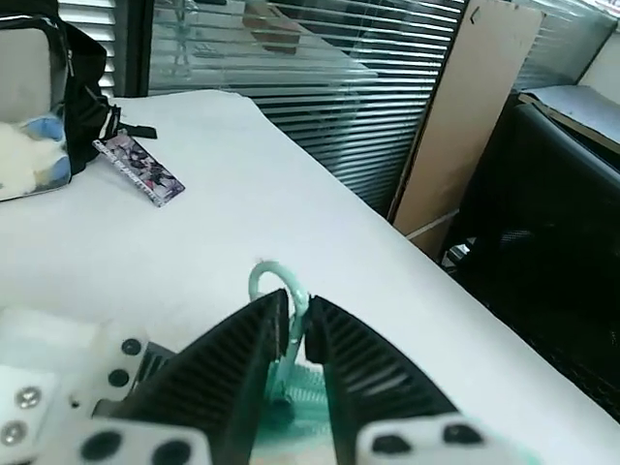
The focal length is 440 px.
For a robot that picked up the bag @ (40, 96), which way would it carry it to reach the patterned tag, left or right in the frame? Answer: right
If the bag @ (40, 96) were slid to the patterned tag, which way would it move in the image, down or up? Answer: down
